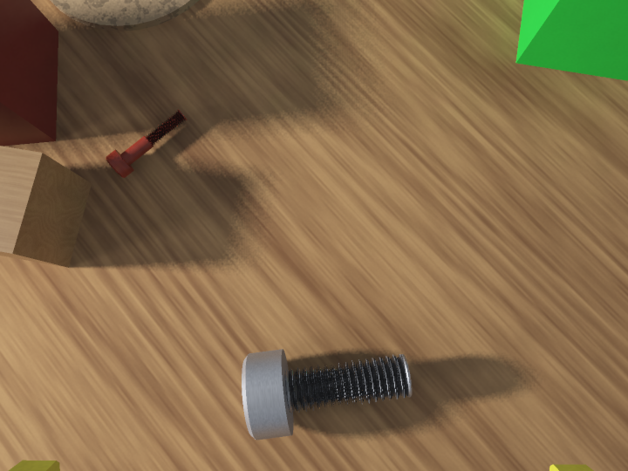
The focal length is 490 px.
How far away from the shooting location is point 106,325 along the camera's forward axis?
202mm

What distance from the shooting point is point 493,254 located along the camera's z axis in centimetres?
20.3

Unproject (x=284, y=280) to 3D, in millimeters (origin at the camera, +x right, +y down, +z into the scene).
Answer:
(-12, 19, 203)

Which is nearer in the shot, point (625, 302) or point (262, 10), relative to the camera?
point (625, 302)

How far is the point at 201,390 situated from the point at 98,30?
6.69 inches

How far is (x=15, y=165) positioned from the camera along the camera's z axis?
177 millimetres

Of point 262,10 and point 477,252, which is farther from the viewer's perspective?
point 262,10

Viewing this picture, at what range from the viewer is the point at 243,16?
0.228 metres

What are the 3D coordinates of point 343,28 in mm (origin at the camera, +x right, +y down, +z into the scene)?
(13, -95, 225)

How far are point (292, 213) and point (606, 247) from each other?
13.1 centimetres

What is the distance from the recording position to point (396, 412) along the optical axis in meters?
0.192

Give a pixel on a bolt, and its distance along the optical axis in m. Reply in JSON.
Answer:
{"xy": [296, 389], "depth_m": 0.176}

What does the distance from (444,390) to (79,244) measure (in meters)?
0.162

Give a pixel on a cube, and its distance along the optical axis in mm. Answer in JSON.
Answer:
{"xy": [39, 207], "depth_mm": 181}

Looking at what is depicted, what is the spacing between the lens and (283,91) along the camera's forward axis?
0.220 meters

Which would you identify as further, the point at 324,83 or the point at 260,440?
the point at 324,83

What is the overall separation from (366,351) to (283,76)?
0.126 meters

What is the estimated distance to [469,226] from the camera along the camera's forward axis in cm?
20.5

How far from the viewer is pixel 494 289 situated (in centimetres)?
20.0
